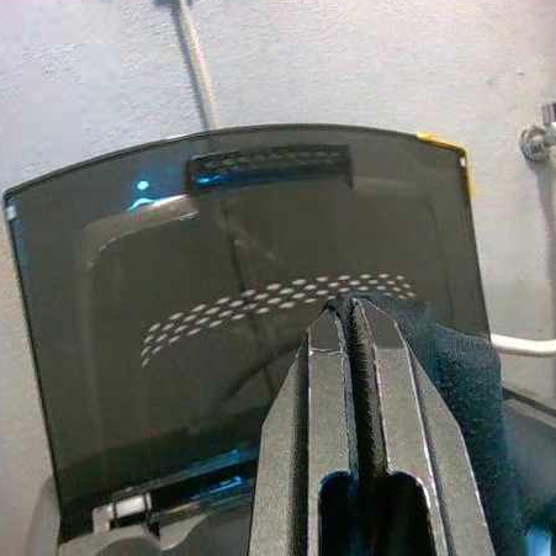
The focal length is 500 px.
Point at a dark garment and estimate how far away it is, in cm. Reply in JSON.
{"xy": [460, 364], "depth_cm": 10.3}
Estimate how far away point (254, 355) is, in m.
0.454
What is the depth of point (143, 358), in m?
0.414
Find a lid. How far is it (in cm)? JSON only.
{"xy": [181, 260], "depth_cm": 42.2}
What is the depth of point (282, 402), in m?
0.079
